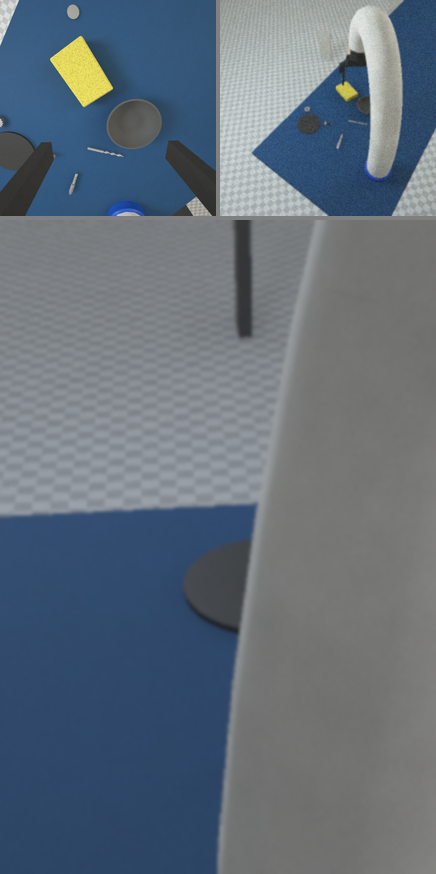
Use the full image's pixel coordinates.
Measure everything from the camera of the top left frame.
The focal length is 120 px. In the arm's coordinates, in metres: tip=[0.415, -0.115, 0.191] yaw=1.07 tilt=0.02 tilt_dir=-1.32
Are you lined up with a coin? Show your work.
Coin: at (73, 11)
Going straight down, the gripper lands at: (104, 107)
Gap right in the image ≈ -0.047 m
Gap up in the image ≈ 0.150 m
Image right, in the arm's axes = (cos(yaw), sin(yaw)) = (cos(1.07), sin(1.07)) = (0.480, 0.877)
Image up, in the arm's axes = (-sin(yaw), cos(yaw)) = (-0.877, 0.480)
Move = gap right · image right + gap up · image up = -0.047 · (0.480, 0.877) + 0.150 · (-0.877, 0.480) = (-0.154, 0.031) m
Goal = tip + move = (0.415, -0.115) + (-0.154, 0.031) = (0.261, -0.084) m
Distance to move = √((-0.154)² + 0.031²) = 0.157 m
Lined up (within 0.02 m)? 0.157 ≥ 0.02, so no
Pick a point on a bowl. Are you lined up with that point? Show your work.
Bowl: at (134, 123)
Going straight down, the gripper lands at: (104, 107)
Gap right in the image ≈ 0.058 m
Gap up in the image ≈ -0.032 m
Image right, in the arm's axes = (cos(yaw), sin(yaw)) = (cos(1.07), sin(1.07)) = (0.480, 0.877)
Image up, in the arm's axes = (-sin(yaw), cos(yaw)) = (-0.877, 0.480)
Move = gap right · image right + gap up · image up = 0.058 · (0.480, 0.877) + (-0.032) · (-0.877, 0.480) = (0.056, 0.036) m
Goal = tip + move = (0.415, -0.115) + (0.056, 0.036) = (0.471, -0.079) m
Distance to move = √(0.056² + 0.036²) = 0.067 m
Lined up (within 0.02 m)? 0.067 ≥ 0.02, so no
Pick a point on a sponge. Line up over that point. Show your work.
Sponge: at (81, 72)
Going straight down, the gripper lands at: (104, 107)
Gap right in the image ≈ -0.035 m
Gap up in the image ≈ 0.063 m
Image right, in the arm's axes = (cos(yaw), sin(yaw)) = (cos(1.07), sin(1.07)) = (0.480, 0.877)
Image up, in the arm's axes = (-sin(yaw), cos(yaw)) = (-0.877, 0.480)
Move = gap right · image right + gap up · image up = -0.035 · (0.480, 0.877) + 0.063 · (-0.877, 0.480) = (-0.072, 0.000) m
Goal = tip + move = (0.415, -0.115) + (-0.072, 0.000) = (0.343, -0.115) m
Distance to move = √((-0.072)² + 0.000²) = 0.072 m
Lined up before moving (within 0.02 m)? 0.072 ≥ 0.02, so no
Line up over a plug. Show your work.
Plug: at (73, 184)
Going straight down, the gripper lands at: (104, 107)
Gap right in the image ≈ -0.069 m
Gap up in the image ≈ -0.179 m
Image right, in the arm's axes = (cos(yaw), sin(yaw)) = (cos(1.07), sin(1.07)) = (0.480, 0.877)
Image up, in the arm's axes = (-sin(yaw), cos(yaw)) = (-0.877, 0.480)
Move = gap right · image right + gap up · image up = -0.069 · (0.480, 0.877) + (-0.179) · (-0.877, 0.480) = (0.124, -0.146) m
Goal = tip + move = (0.415, -0.115) + (0.124, -0.146) = (0.539, -0.261) m
Distance to move = √(0.124² + (-0.146)²) = 0.192 m
Lined up before moving (within 0.02 m)? 0.192 ≥ 0.02, so no
